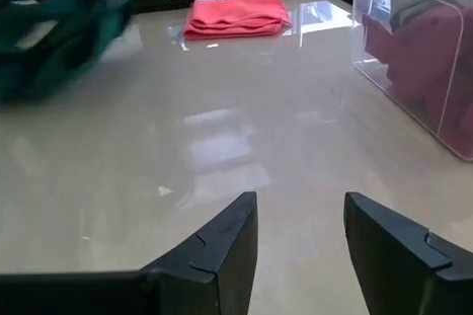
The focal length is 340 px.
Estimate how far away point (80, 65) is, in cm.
35.7
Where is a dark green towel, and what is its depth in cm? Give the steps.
Position in the image: (10, 73)
Edge pixels: (35, 4), (52, 94)
Size in the image = sqrt((52 - 35)^2 + (94 - 4)^2) = 92 px
Actual size: about 9.1 cm
Depth = focal length * actual size / size in the image = 340 * 9.1 / 92 = 33.6 cm
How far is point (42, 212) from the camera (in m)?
0.237
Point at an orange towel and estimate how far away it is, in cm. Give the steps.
Position in the image: (244, 15)
Edge pixels: (187, 21), (286, 11)
Size in the image = sqrt((286 - 187)^2 + (21 - 11)^2) = 100 px
Actual size: about 16.1 cm
Depth = focal length * actual size / size in the image = 340 * 16.1 / 100 = 54.7 cm
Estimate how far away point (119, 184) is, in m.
0.259
